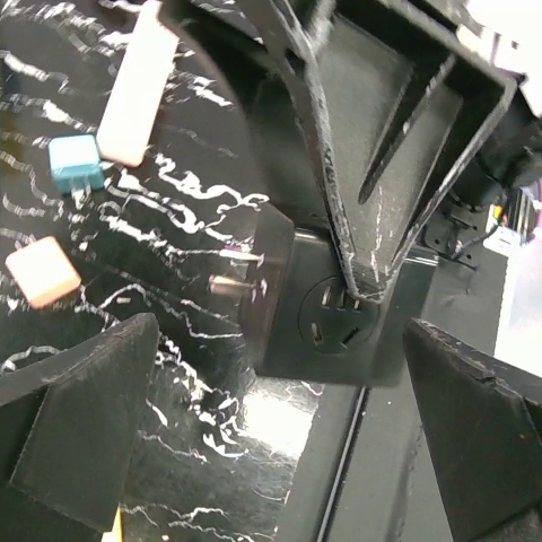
If fog creeps into the image from the bottom edge, which of the black plug @ [321, 305] or the teal cube @ [73, 162] is swallowed first? Answer: The black plug.
Between the black plug @ [321, 305] and the teal cube @ [73, 162], which has the smaller pixel column number, counting from the image's left edge: the black plug @ [321, 305] or the teal cube @ [73, 162]? Answer: The teal cube.
To lose sight of the teal cube @ [73, 162] as quickly as possible by panning, which way should the camera go, right or left? Answer: Right.
Assuming the teal cube @ [73, 162] and the black plug @ [321, 305] were identical in real size, which would cover more pixels, the black plug @ [321, 305] or the teal cube @ [73, 162]? Answer: The black plug.
